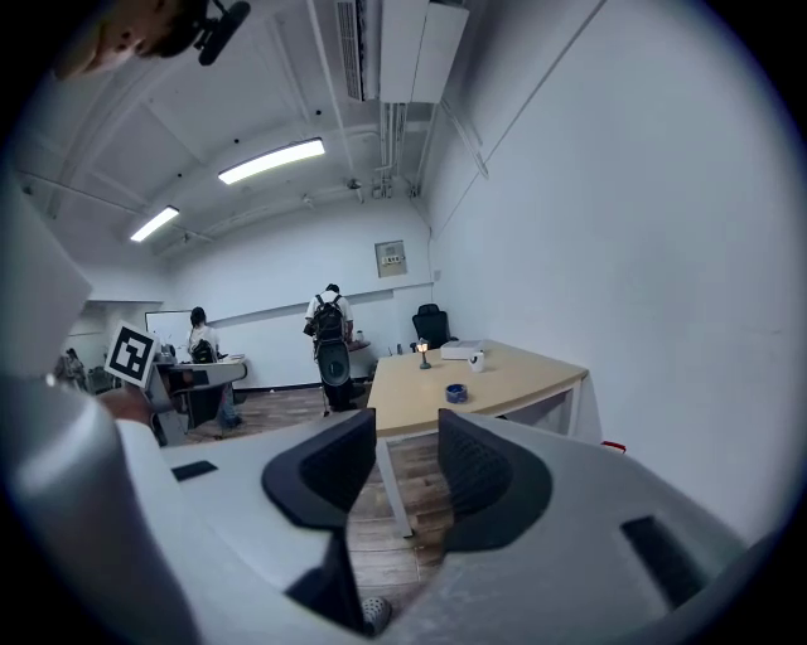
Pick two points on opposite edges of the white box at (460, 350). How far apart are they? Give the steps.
Actual size ~ 24.9 cm
Endpoints: (440, 350), (477, 350)
Apparent size = 477 - 440 = 37 px
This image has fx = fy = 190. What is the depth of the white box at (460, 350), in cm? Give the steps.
Depth = focal length * actual size / apparent size = 190 * 24.9 / 37 = 127.9 cm
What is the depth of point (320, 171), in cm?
227.8
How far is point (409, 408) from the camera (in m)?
0.71
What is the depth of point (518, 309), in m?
1.17
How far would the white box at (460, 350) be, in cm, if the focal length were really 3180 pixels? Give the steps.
Depth = focal length * actual size / apparent size = 3180 * 24.9 / 37 = 2140.1 cm
